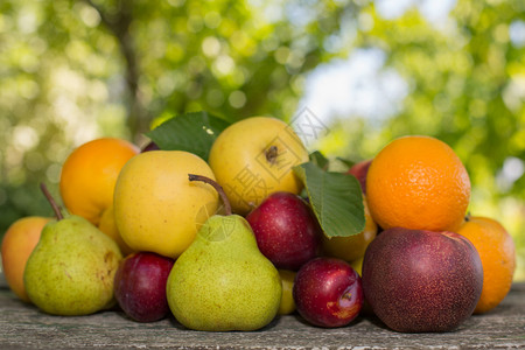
- Give me the depth of the yellow apple near column 162, row 201.
- Roughly 46.6cm from the viewpoint.
- Next: the dark red nectarine or the green leaf near column 189, row 133, which is closer to the camera?
- It's the dark red nectarine.
- From the camera's point of view, is the green pear near column 224, row 279 more than 100cm away? True or false?
- False.
- So is pixel column 72, row 284 further from the camera than 30cm, would you say? True or false?
- True.
- If I'm looking through this camera, how far away is the orange fruit near column 418, row 186?
- Looks like 47.1cm.
